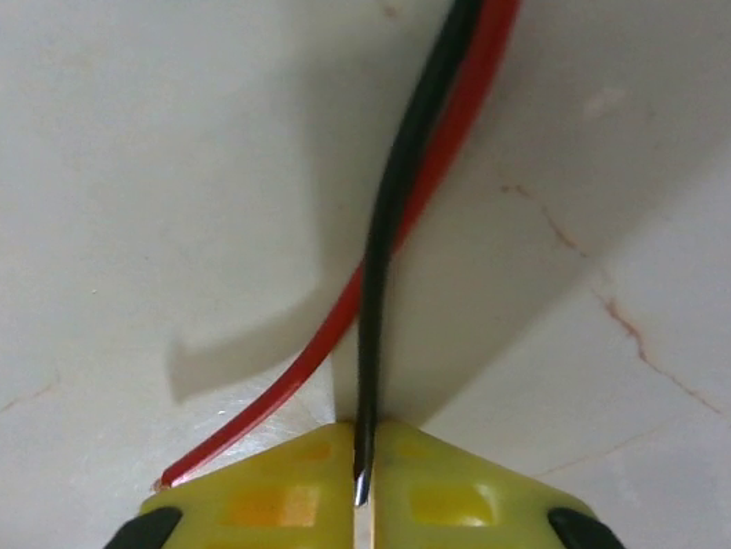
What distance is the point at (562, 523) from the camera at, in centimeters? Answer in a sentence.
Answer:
The point at (562, 523) lies at roughly 6.2 centimeters from the camera.
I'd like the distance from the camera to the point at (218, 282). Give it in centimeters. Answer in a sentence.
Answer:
The range from the camera to the point at (218, 282) is 7.3 centimeters.
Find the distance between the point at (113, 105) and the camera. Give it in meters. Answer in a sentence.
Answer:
From the lens, the point at (113, 105) is about 0.059 meters away.
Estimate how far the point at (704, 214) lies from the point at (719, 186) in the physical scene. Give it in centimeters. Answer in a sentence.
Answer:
The distance of the point at (719, 186) from the point at (704, 214) is about 0.4 centimeters.
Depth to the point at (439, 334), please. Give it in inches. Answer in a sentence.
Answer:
The estimated depth of the point at (439, 334) from the camera is 3.1 inches.
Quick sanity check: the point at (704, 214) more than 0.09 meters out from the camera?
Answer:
no
